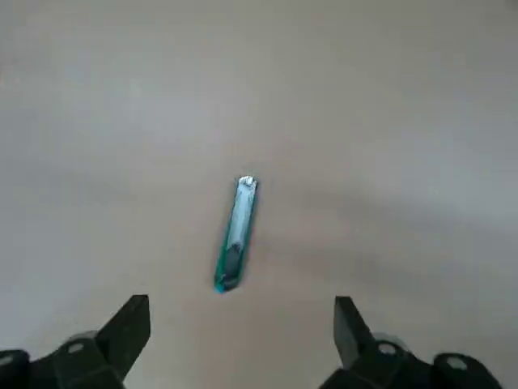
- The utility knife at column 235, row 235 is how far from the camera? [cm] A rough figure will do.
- Around 44cm
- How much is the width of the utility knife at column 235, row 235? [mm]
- Around 36mm
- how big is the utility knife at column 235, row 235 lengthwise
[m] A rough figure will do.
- Around 0.17m
